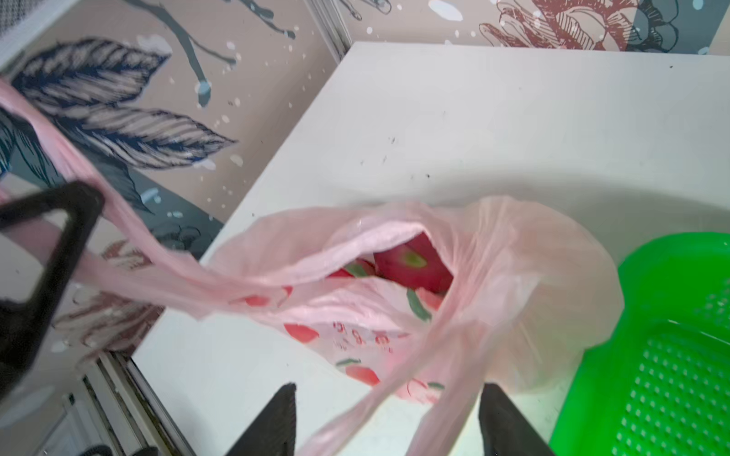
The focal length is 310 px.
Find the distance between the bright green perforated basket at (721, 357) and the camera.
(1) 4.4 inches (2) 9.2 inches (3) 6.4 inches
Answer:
(2)
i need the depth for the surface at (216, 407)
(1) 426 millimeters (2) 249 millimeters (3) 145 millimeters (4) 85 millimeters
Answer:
(1)
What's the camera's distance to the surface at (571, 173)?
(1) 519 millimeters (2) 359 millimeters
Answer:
(2)
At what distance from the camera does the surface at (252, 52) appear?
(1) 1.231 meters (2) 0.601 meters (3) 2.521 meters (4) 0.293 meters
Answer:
(2)
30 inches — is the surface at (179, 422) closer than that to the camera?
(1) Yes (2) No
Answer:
(1)
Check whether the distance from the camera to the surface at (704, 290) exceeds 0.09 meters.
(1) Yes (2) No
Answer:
(1)
